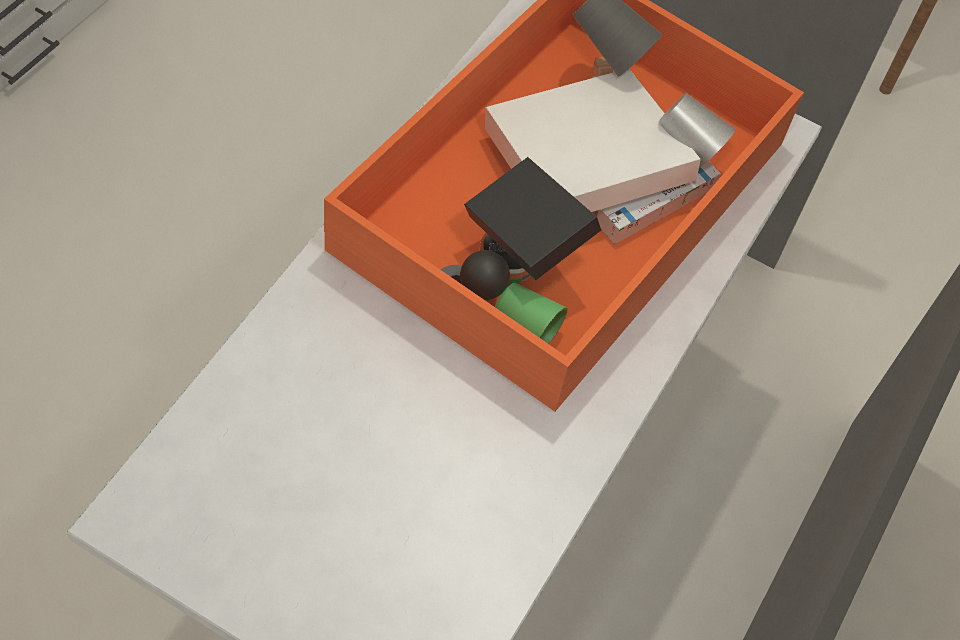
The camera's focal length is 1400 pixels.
Between the box near (654,205) and the surface at (239,557), the greater distance from the camera belongs to the box near (654,205).
Between the surface at (949,81) and the cup near (532,311), the greater distance from the camera belongs to the surface at (949,81).
Between the surface at (741,286) and the surface at (637,127), the greater distance from the camera belongs to the surface at (741,286).
The image puts the surface at (359,4) at a depth of 3.16 metres.
In this image, the depth of the surface at (317,220) is roughly 2.84 metres.
distance from the surface at (239,557) to the cup near (532,311) is roughly 0.49 metres
Along the camera's viewing axis, the surface at (872,325) is 2.82 metres out.
